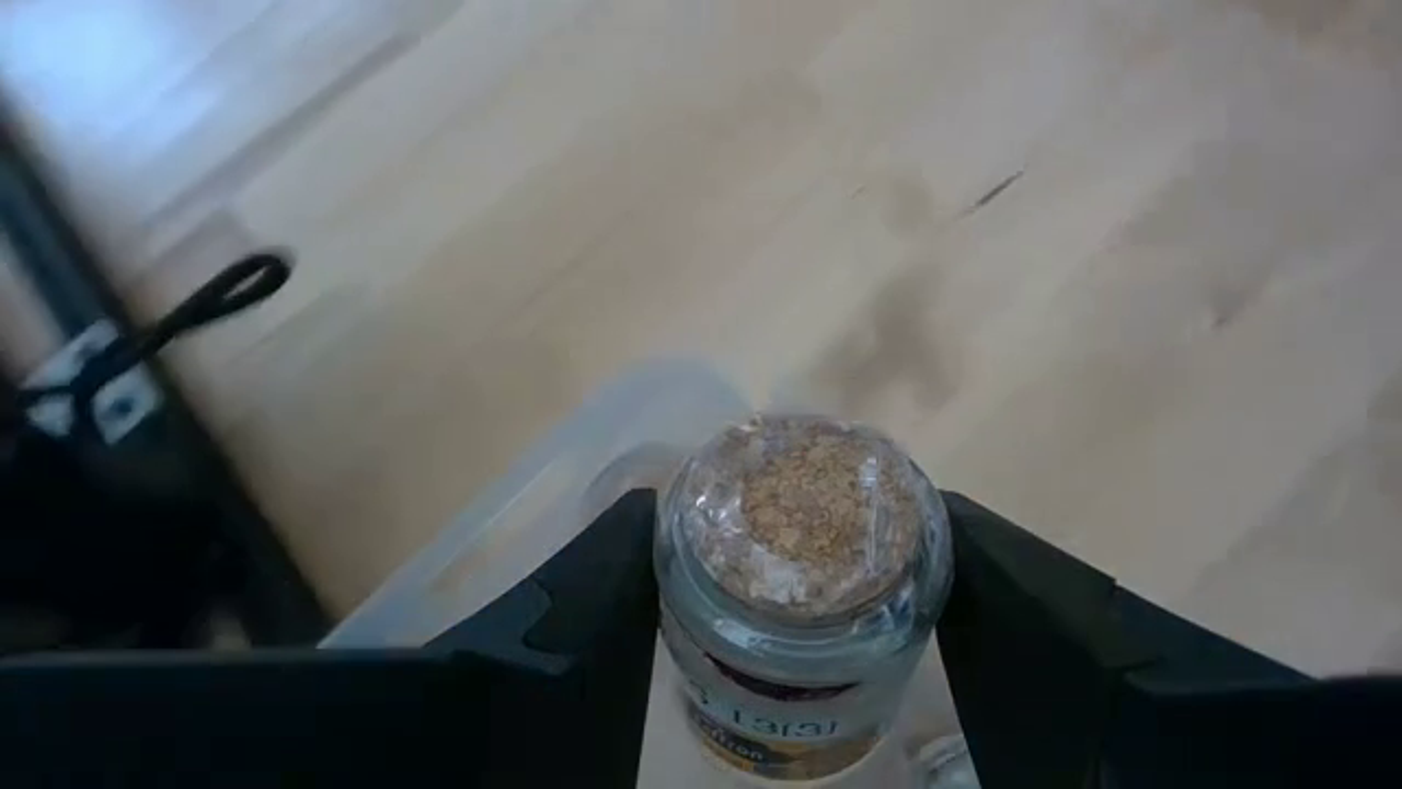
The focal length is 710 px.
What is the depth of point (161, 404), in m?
0.268
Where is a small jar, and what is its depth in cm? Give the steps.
Position in the image: (805, 555)
Opposite edges: (662, 597), (945, 597)
Apparent size = 945 - 662 = 283 px
Actual size ~ 3.5 cm
Distance from the camera = focal length * actual size / apparent size = 710 * 3.5 / 283 = 8.8 cm
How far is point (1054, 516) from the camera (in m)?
0.235
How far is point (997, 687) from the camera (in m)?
0.079
